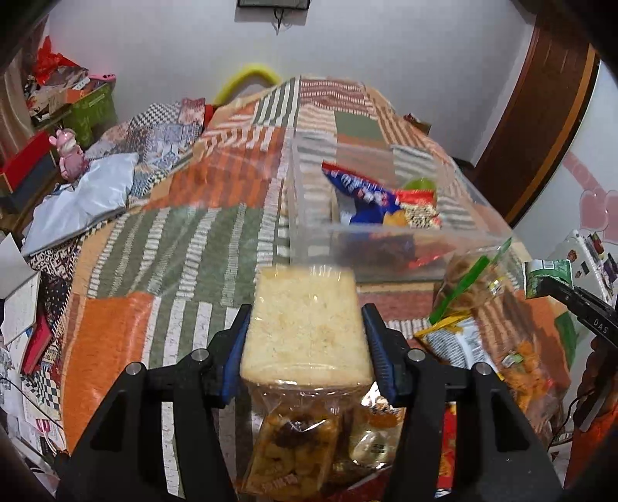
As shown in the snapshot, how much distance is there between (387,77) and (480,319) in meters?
1.684

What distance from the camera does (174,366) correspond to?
0.070 m

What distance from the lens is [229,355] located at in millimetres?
78

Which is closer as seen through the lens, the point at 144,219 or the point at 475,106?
the point at 144,219

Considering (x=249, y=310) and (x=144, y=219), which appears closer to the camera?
(x=249, y=310)

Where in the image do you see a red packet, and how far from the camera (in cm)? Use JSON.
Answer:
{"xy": [419, 205], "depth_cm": 26.5}

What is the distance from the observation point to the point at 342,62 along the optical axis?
3.816 feet

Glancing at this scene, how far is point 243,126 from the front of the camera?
0.442 meters

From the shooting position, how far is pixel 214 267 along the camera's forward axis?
212 millimetres

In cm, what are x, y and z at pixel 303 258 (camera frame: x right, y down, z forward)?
(-0.5, 0.7, 18.4)

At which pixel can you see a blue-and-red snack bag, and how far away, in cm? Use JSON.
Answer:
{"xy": [363, 191], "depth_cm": 20.2}

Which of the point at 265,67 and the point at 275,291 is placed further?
the point at 265,67

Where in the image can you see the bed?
(219,180)

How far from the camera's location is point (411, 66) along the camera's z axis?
46.62 inches

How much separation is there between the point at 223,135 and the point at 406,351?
469 millimetres

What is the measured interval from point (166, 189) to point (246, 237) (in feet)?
0.621

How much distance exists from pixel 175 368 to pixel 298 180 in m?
0.171

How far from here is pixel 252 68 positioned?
1110 millimetres

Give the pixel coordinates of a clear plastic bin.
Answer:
(309, 216)

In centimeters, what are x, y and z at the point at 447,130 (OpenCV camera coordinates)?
(121.7, -104.8, 164.9)

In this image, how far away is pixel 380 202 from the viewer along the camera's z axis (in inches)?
8.06
